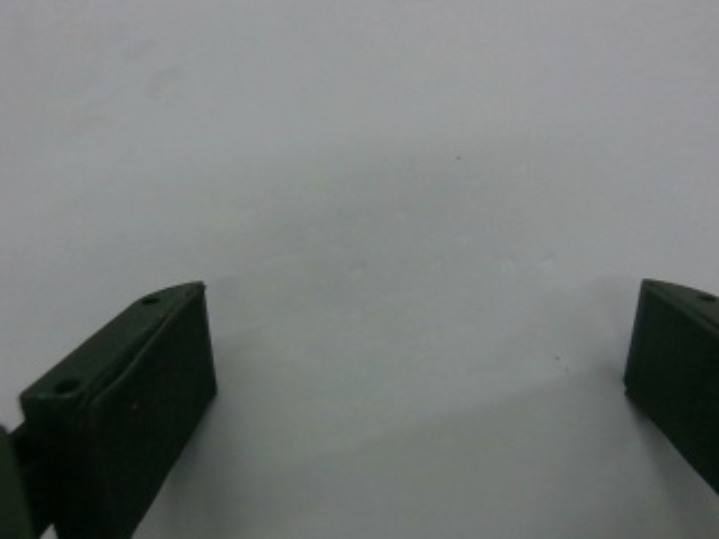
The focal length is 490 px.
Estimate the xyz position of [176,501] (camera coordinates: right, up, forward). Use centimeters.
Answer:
(-3.7, -4.7, 10.1)

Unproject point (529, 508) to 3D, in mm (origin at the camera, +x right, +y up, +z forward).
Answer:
(38, -54, 108)

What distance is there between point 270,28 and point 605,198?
127mm

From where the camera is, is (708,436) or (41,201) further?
(41,201)

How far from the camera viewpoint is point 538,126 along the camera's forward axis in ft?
0.49

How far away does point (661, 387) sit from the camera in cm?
8.3

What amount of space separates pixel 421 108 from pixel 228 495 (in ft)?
0.41

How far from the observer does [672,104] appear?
0.15 meters

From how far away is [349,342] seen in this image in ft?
0.42

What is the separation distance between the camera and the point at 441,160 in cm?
14.9

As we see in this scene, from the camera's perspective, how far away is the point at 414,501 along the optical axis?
0.361 ft

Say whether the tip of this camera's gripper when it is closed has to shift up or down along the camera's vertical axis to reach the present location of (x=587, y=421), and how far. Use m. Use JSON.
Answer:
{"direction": "down", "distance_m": 0.029}

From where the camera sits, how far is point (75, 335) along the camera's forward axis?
13.4 centimetres

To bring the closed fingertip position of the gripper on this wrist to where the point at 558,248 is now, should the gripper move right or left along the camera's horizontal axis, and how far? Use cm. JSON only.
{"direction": "right", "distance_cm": 4.1}

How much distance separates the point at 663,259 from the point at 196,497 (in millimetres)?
133

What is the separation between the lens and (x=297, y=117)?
160mm

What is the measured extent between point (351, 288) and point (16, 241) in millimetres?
101

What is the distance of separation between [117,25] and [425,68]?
11.6cm

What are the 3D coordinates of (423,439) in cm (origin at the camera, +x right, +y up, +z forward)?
(1.5, -4.1, 11.6)

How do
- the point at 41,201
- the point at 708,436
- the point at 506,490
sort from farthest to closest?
the point at 41,201 → the point at 506,490 → the point at 708,436

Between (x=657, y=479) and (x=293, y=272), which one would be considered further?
(x=293, y=272)

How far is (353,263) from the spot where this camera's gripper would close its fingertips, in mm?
32

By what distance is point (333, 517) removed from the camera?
0.11 m

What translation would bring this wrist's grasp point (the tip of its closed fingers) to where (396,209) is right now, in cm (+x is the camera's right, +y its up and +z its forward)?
(-0.4, 2.5, 3.2)

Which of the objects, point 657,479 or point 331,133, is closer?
point 657,479

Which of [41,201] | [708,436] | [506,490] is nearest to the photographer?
[708,436]
